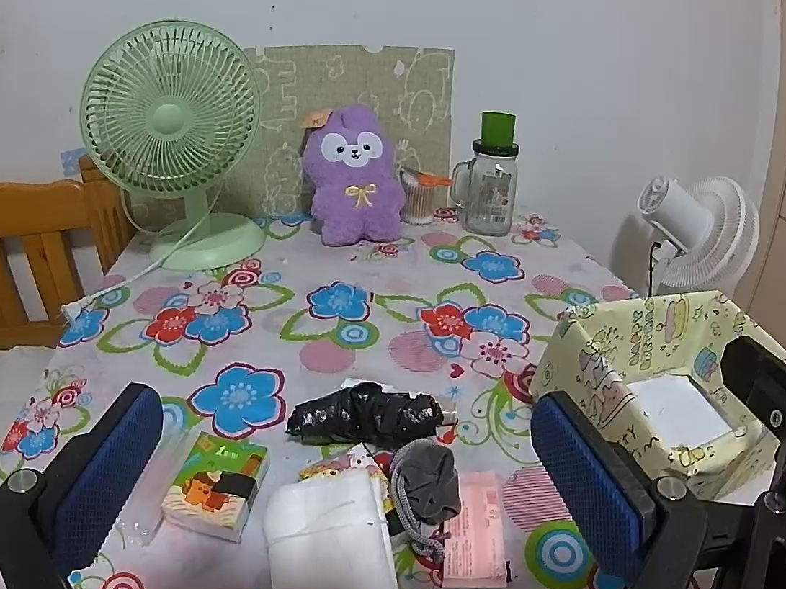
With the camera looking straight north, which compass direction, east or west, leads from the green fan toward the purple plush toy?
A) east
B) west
A) east
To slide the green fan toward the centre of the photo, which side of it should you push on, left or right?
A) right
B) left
B) left
